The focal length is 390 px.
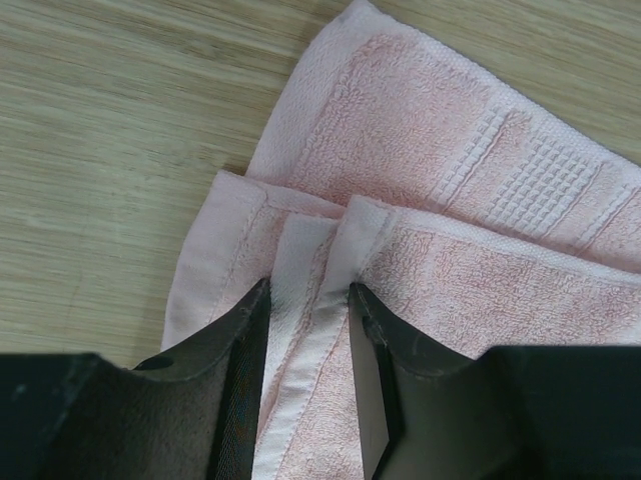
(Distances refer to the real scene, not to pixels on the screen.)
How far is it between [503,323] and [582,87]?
9.8cm

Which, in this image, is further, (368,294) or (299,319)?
(299,319)

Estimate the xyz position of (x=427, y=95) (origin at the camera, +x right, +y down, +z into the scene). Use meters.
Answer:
(0.035, -0.049, 0.130)

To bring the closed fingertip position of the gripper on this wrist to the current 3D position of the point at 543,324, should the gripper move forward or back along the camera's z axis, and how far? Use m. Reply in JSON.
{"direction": "forward", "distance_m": 0.026}

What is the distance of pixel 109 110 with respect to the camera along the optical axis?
123 millimetres

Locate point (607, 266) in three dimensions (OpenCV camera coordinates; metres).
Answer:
(0.122, 0.010, 0.167)

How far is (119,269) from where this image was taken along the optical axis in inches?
5.91

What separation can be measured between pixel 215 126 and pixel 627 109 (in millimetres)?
144

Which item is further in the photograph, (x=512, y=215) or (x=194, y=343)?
(x=512, y=215)

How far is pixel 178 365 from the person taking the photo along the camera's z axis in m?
0.07

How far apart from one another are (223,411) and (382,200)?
98 millimetres

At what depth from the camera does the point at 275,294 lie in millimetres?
151

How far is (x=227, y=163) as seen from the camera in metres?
0.14

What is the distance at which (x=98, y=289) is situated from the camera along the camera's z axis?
0.503ft

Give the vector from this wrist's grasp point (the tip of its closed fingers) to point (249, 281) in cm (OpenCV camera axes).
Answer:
(-2.4, -0.3, 0.1)

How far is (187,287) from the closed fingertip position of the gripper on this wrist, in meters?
0.05

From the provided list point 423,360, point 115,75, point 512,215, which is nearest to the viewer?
point 423,360

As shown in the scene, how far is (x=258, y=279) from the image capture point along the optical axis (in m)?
0.15

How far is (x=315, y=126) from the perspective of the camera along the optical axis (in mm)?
132

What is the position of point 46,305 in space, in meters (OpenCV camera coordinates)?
(-0.109, 0.025, 0.154)

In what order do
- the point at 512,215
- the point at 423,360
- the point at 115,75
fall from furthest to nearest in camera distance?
the point at 512,215
the point at 115,75
the point at 423,360

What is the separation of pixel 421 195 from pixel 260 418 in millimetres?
123

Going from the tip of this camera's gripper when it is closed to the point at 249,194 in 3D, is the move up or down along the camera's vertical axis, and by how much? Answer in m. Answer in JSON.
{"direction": "up", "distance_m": 0.035}

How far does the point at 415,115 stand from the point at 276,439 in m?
0.16

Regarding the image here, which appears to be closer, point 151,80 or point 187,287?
point 151,80

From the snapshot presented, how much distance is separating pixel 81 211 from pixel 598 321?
0.724 ft

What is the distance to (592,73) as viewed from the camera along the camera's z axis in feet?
0.43
